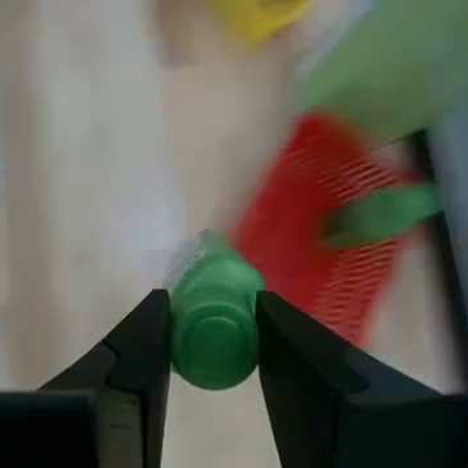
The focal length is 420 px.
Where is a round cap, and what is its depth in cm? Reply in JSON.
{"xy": [215, 325], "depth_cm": 9.3}
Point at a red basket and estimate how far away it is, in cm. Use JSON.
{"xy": [330, 281], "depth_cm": 33.5}
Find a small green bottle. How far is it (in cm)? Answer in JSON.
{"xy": [215, 284], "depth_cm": 10.3}
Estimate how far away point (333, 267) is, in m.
0.339
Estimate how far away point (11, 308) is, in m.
0.289
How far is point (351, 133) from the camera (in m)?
0.323
